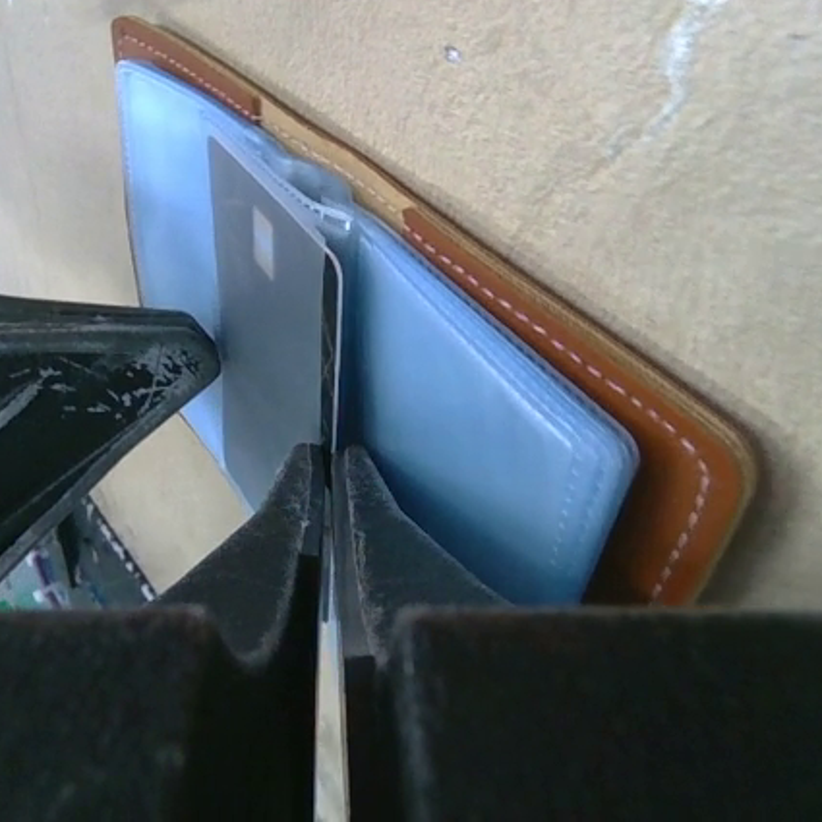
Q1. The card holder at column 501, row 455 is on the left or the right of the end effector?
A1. right

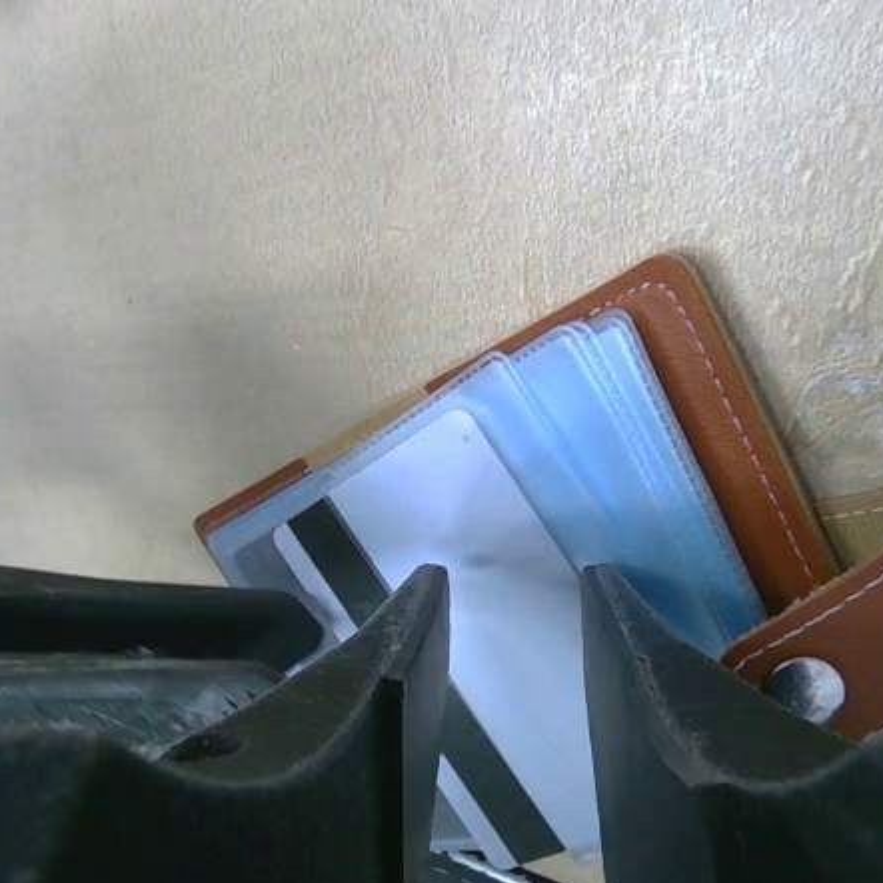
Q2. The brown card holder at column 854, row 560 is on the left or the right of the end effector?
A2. right

